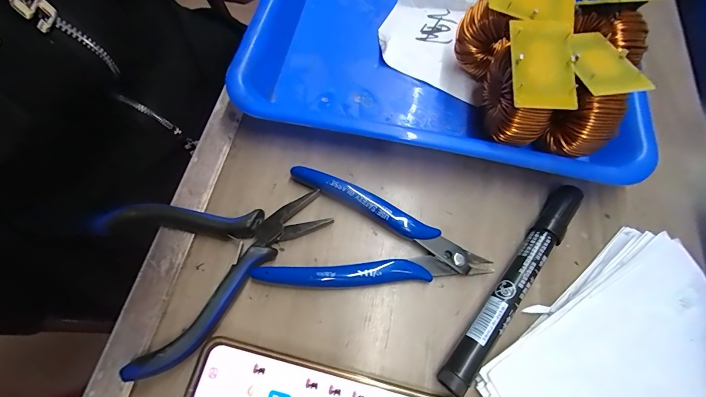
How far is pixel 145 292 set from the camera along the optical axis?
17.0 cm

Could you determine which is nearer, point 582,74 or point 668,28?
point 582,74

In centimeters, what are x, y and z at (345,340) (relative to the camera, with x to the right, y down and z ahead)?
(-0.4, 7.4, 16.7)

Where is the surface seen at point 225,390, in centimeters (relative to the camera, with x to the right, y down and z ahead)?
(-5.8, 8.7, 14.7)

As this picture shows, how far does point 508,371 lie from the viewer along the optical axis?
0.156 metres

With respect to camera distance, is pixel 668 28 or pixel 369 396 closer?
pixel 369 396

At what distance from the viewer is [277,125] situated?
0.210 metres

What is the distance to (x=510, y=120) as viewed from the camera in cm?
17.4

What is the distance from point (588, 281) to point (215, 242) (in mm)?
206

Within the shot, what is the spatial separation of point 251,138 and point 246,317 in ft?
0.357

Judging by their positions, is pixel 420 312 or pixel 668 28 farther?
pixel 668 28

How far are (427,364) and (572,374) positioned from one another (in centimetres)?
6.8

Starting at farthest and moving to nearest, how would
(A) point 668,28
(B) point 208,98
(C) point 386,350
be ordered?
1. (B) point 208,98
2. (A) point 668,28
3. (C) point 386,350

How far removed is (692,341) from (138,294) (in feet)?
0.927

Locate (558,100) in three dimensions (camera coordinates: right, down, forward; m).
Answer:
(0.099, -0.047, 0.155)

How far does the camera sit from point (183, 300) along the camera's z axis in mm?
171

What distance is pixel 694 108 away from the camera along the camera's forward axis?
22.7 centimetres

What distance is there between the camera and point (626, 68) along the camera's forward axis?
164 millimetres

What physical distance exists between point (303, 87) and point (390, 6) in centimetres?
10.1

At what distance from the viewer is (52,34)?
17.5 cm

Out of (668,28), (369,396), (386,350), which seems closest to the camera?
(369,396)

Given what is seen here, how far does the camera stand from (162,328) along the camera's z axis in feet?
0.540

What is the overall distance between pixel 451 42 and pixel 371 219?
152 millimetres
